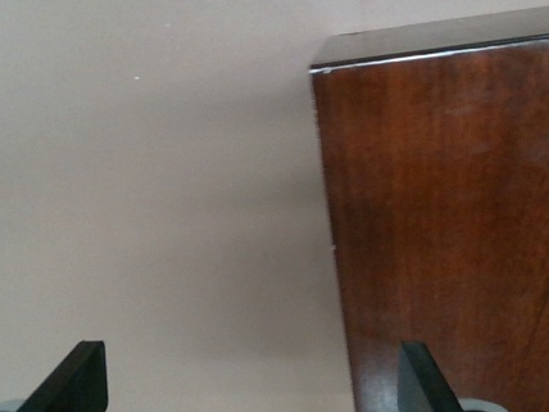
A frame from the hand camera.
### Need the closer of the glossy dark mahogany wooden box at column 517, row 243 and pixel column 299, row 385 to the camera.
glossy dark mahogany wooden box at column 517, row 243

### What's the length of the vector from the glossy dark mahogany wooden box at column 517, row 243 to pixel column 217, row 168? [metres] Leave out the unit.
0.319

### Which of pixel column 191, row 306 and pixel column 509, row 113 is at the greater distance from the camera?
pixel column 191, row 306

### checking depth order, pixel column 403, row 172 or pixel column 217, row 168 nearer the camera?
pixel column 403, row 172

